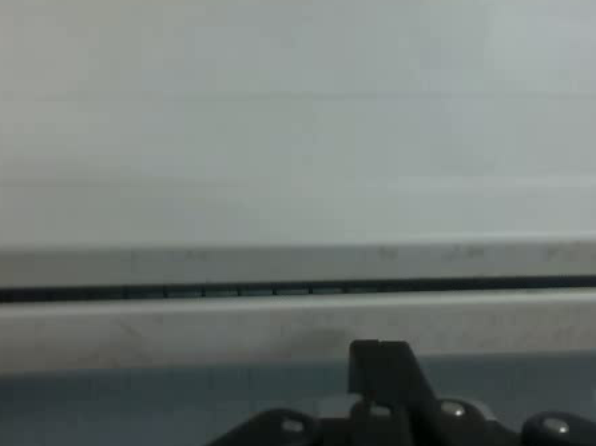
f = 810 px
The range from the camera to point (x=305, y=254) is 20.4 cm.
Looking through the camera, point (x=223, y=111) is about 22.5 cm away.
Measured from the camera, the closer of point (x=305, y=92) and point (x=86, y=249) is point (x=86, y=249).
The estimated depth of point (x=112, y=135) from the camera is 21.3 cm.
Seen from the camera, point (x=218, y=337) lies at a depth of 21.4 cm.
